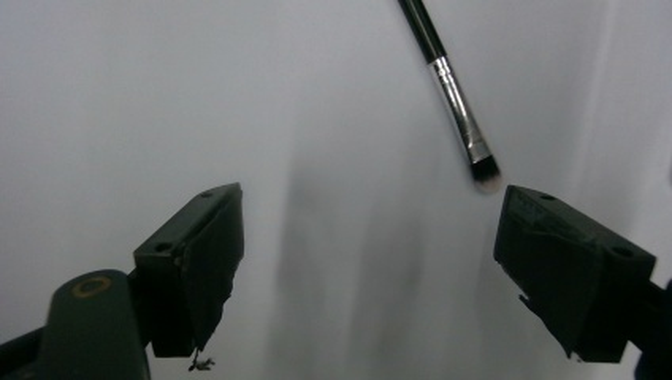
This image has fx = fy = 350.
Say how much deeper the spot at pixel (406, 95) sits than the spot at pixel (552, 216). Answer in a sentence.
It's 56 mm farther away.
What distance separates the spot at pixel (268, 54) from the camera? Answer in a sentence.
I'd estimate 128 mm.
I want to know how far the spot at pixel (406, 279) is from the camera. Tell me briefly.
Maybe 137 mm.
How far does the camera sit from the spot at pixel (178, 94)? Answer in a sentence.
That's 130 mm.
closer to camera: the spot at pixel (148, 273) or the spot at pixel (91, 130)? Answer in a sentence.
The spot at pixel (148, 273) is the nearer one.
